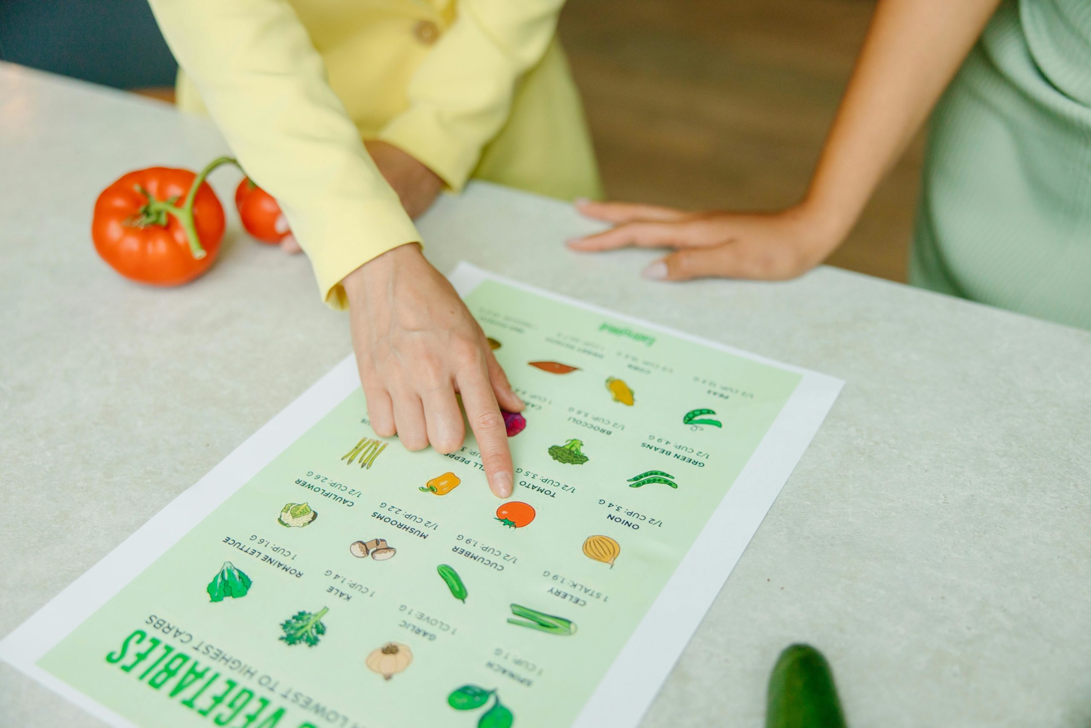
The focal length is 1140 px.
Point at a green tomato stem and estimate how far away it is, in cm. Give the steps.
Position in the image: (184, 210)
Edges: (143, 226), (227, 157)
Span in pixels = √((227 − 143)² + (226 − 157)²) = 109 px
Real span ≈ 6.8 cm
Depth = focal length × real span ÷ span in pixels = 1140 × 6.8 ÷ 109 = 71.1 cm
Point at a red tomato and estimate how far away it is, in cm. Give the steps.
Position in the image: (157, 228)
Edges: (94, 217), (223, 236)
Span in pixels = √((223 − 94)² + (236 − 217)²) = 130 px
Real span ≈ 8.2 cm
Depth = focal length × real span ÷ span in pixels = 1140 × 8.2 ÷ 130 = 71.9 cm
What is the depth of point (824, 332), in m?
0.703
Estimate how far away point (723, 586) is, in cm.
55.9
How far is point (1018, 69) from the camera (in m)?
0.750
